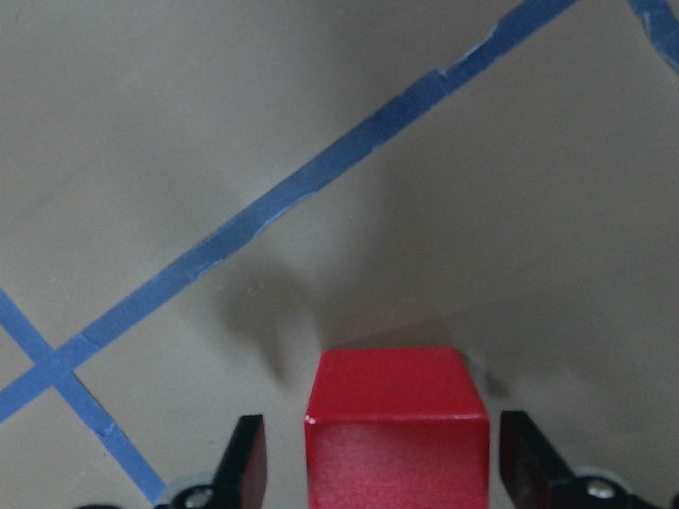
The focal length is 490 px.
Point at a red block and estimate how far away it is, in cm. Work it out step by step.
Position in the image: (397, 419)
Opposite edges: (305, 428), (488, 428)
Apparent size = 488 - 305 = 183 px
Physical size: about 4.9 cm
Depth = focal length * physical size / apparent size = 490 * 4.9 / 183 = 13.1 cm
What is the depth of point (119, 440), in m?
0.189
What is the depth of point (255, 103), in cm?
16.4
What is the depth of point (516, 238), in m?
0.168
